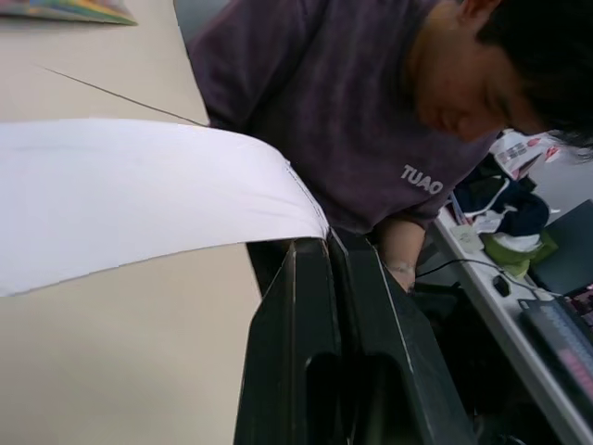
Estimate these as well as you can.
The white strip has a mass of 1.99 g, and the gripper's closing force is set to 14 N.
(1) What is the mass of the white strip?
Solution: The white strip has a mass of 1.99 g.
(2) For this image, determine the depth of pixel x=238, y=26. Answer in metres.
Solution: Looks like 0.479 m.
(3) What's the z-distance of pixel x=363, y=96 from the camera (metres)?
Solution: Pixel x=363, y=96 sits about 0.503 m away.
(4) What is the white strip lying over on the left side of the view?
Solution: The white strip is over a pale, cream-coloured tabletop.
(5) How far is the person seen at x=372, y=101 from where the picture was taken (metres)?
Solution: 0.507 m or so.
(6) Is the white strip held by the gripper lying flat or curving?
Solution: It curves, bending downward toward the gripper's jaws.
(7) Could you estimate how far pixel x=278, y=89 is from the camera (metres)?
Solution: 0.516 m.
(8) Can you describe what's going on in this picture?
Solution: A dark gripper holds the end of a white strip that stretches over a pale tabletop. Behind it, someone in a dark purple shirt is looking down, and a cluttered desk is visible off to the right.
